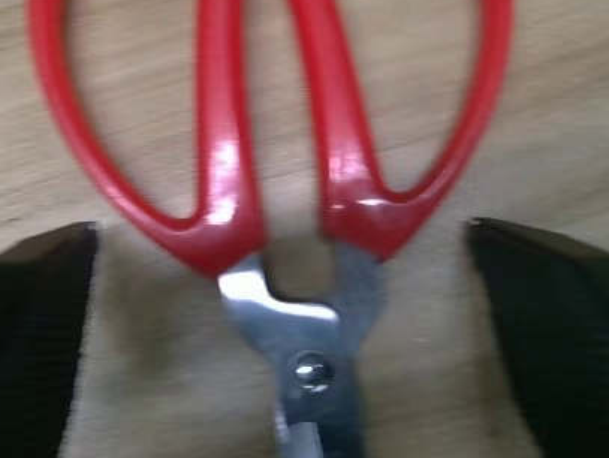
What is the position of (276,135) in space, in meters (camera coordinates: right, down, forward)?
(-0.006, -0.018, 0.111)

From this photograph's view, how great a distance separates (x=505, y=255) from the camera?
0.092 meters

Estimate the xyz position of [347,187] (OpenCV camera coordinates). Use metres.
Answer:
(0.007, -0.007, 0.099)

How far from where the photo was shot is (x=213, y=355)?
0.107 m

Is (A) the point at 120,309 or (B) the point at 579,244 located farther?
(A) the point at 120,309

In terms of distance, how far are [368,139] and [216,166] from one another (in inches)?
1.03

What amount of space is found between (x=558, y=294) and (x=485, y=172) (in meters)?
0.035

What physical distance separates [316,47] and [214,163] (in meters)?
0.027

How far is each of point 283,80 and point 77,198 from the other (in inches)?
1.82

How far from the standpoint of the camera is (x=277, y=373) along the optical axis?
100 millimetres

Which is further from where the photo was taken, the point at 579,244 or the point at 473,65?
the point at 473,65

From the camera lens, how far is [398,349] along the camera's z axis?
108 millimetres

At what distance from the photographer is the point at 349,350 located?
99 mm

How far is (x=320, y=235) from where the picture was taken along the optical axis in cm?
10.8

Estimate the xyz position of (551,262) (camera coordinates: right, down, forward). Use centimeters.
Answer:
(3.3, 0.4, 8.3)

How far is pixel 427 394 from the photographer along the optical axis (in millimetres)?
107

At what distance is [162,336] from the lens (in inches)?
4.23

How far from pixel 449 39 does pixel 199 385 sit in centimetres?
8.0

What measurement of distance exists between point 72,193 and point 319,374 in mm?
58

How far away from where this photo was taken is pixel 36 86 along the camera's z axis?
11.3cm

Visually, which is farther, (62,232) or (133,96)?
(133,96)
